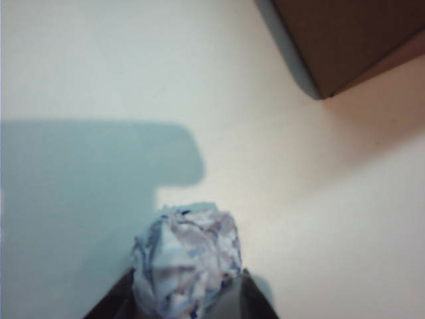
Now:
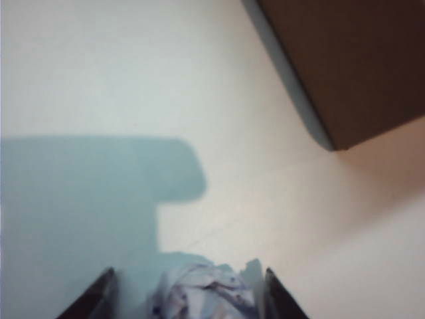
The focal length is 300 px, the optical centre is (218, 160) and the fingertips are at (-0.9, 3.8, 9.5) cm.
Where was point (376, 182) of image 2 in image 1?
[361, 129]
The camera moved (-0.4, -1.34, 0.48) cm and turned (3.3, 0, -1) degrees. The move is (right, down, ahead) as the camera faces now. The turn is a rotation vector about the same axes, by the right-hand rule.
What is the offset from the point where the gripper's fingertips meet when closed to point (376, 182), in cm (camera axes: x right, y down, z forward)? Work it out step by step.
Match in image 1: (361, 129)
Lens distortion: small
Without the rotation = (361, 129) rotated by (-3.3, 0, 1) degrees = (361, 149)
Disparity in y = 149 − 182 = -33 px
Pixels from centre = 149 − 160 = -11 px
Depth = (focal length × move down − pixels from centre × move ahead) ÷ disparity = (300 × (-1.34) − (-11) × 0.48) ÷ (-33) = (-402 − (-5.28)) ÷ (-33) = -396.72 ÷ (-33) = 12.0 cm
Right of the camera = (x − centre x) × depth ÷ focal length = (376 − 218) × 12.0 ÷ 300 = 6.3 cm
Down from the camera = (y − centre y) × depth ÷ focal length = (182 − 160) × 12.0 ÷ 300 = 0.9 cm
Offset = (right, down, depth) − fingertips = (6.3, 0.9, 12.0) − (-0.9, 3.8, 9.5) = (7.2, -2.9, 2.5) cm
Is that point where the fingertips would close? no
